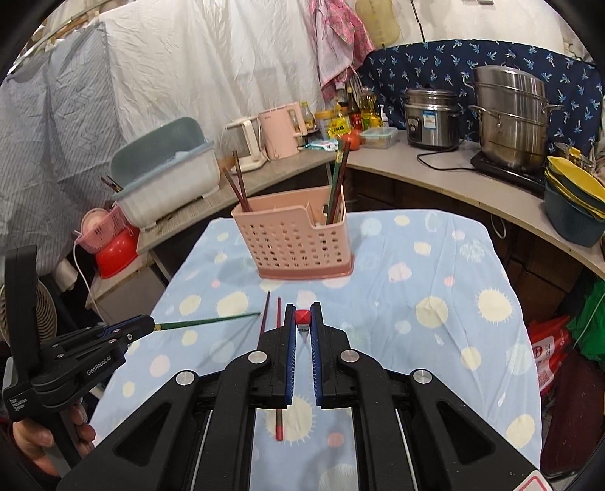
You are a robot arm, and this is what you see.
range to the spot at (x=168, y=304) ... 44.9 cm.
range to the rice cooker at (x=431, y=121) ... 70.3 cm.
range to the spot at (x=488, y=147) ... 52.0 cm.
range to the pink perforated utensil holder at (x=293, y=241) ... 38.2 cm.
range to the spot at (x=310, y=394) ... 25.8 cm.
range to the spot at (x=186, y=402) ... 5.0 cm.
